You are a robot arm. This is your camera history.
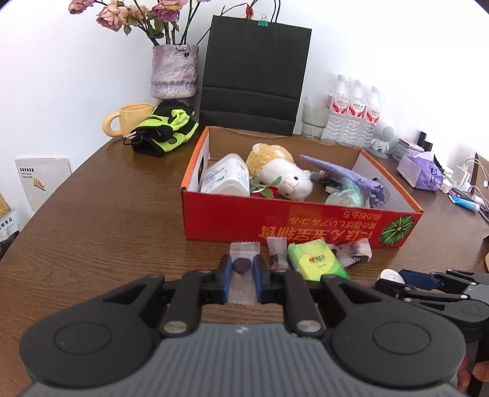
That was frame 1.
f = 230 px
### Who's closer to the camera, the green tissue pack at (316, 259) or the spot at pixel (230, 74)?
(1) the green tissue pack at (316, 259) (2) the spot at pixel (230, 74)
1

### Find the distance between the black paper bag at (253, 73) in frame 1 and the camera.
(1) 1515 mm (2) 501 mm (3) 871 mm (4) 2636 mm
2

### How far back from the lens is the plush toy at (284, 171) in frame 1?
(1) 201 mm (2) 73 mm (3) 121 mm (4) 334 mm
4

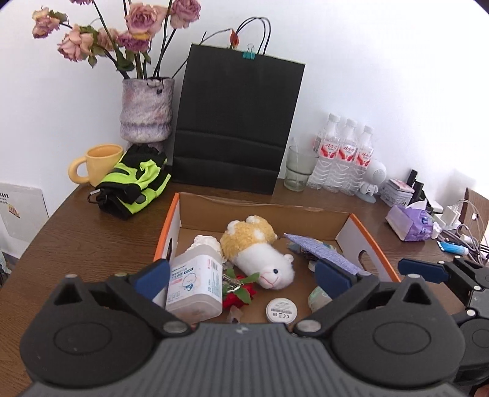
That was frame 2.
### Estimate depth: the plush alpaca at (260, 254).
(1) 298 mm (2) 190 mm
1

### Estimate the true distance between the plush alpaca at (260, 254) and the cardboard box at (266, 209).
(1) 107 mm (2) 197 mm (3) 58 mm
1

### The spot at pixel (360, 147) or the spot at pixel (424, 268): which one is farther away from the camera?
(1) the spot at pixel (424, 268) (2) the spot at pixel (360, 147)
2

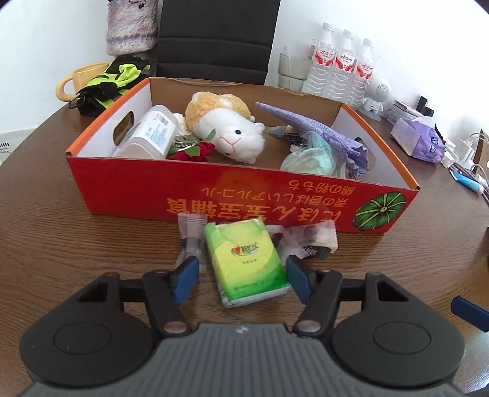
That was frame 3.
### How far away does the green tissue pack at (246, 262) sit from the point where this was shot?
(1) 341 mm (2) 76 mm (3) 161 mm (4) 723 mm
3

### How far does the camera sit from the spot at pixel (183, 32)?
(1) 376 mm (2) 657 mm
1

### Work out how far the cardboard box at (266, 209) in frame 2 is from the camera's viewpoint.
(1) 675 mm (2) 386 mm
2

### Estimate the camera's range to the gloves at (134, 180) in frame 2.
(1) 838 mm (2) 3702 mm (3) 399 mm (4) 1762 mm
3

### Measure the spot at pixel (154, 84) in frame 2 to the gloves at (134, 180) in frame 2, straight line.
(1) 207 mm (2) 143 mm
1

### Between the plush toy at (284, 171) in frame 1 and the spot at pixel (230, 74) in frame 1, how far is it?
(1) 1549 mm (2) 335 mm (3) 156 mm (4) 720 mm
2

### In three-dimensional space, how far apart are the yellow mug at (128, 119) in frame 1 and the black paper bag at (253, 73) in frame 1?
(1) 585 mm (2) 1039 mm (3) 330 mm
3

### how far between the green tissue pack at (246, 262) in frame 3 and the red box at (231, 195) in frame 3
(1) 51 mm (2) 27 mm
1

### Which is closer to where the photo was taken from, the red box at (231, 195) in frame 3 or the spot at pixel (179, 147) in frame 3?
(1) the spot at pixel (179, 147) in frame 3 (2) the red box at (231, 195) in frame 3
2

